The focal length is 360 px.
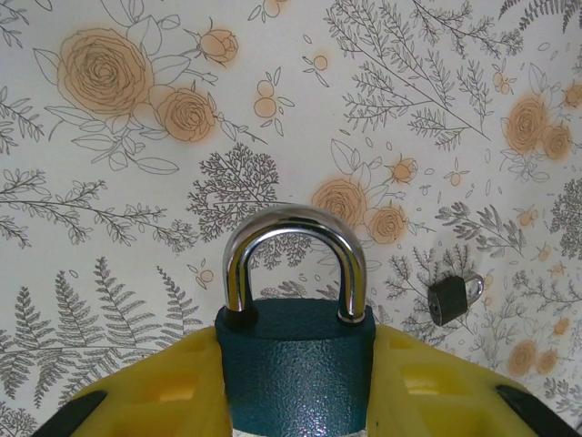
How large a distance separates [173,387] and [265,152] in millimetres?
154

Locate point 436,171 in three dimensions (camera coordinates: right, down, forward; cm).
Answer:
(10.2, -3.4, 25.2)

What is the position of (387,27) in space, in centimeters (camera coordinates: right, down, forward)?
(5.7, -11.7, 21.5)

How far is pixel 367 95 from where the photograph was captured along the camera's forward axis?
220mm

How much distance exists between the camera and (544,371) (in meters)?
0.36

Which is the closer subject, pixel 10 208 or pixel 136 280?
pixel 10 208

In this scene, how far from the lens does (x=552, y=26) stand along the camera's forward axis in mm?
263

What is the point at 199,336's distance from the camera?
0.268ft

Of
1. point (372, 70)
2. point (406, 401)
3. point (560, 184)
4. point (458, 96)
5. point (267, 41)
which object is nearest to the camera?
point (406, 401)

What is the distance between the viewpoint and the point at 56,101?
6.44 inches

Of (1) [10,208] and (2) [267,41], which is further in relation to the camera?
(2) [267,41]

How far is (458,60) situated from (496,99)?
4.6 centimetres

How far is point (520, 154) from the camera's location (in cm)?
27.9

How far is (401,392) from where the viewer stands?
60mm

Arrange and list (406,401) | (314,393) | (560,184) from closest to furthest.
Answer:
(406,401), (314,393), (560,184)

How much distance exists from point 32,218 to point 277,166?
128 millimetres

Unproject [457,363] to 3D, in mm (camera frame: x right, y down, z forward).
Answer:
(31, 28, 67)

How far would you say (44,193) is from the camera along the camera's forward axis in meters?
0.17

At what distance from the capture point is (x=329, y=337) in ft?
0.25

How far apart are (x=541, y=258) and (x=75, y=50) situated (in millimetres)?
376

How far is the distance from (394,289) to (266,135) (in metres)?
0.15

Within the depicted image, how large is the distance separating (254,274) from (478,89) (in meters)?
0.20

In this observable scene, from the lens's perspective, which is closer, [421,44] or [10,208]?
[10,208]
